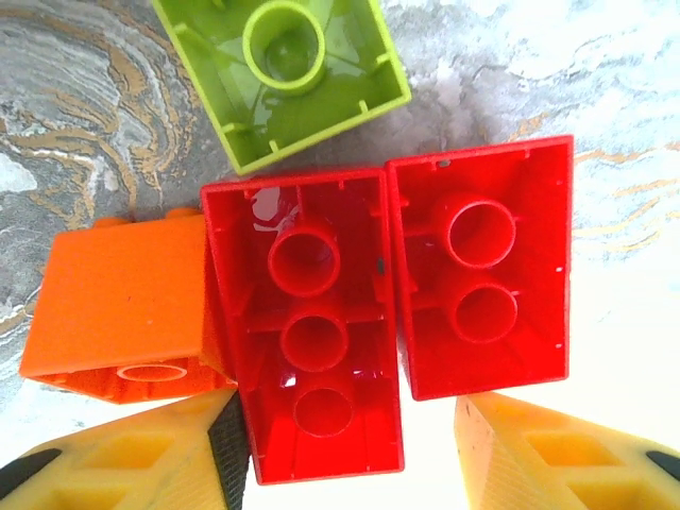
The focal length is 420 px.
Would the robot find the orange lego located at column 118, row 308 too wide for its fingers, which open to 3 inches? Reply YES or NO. NO.
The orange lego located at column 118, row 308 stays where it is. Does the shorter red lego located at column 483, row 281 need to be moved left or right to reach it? Left.
